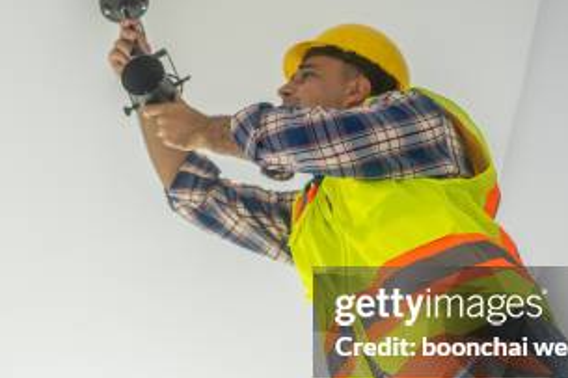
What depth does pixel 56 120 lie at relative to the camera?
4.68 feet

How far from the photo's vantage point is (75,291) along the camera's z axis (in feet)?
5.50

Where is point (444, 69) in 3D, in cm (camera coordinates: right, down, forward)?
(39, -30, 180)

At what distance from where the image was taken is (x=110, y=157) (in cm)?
153

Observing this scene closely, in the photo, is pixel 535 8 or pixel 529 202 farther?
pixel 529 202

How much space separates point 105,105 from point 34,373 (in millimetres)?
764

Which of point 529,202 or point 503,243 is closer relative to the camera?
point 503,243

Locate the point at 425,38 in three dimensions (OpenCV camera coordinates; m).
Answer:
(0.33, -0.36, 1.71)

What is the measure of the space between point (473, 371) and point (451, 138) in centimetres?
48

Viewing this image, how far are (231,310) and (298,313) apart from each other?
237 millimetres

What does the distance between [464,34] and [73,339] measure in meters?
1.23

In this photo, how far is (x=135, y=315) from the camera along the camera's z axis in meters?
1.80

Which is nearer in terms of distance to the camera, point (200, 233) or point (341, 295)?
point (341, 295)

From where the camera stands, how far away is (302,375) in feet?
7.40

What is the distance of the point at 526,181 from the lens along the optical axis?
217cm

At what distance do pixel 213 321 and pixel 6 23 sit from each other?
3.30ft

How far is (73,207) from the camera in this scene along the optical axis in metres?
1.55

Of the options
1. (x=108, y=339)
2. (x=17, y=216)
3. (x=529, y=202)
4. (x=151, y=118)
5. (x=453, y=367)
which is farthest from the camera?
(x=529, y=202)

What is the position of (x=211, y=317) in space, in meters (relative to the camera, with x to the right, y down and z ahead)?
(-0.20, 0.36, 1.93)

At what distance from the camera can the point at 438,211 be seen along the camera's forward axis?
3.70ft

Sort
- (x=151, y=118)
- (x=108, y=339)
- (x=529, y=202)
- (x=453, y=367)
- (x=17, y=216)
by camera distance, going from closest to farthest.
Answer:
(x=453, y=367), (x=151, y=118), (x=17, y=216), (x=108, y=339), (x=529, y=202)

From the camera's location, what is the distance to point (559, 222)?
7.67 feet

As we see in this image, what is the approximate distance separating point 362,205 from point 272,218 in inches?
14.0
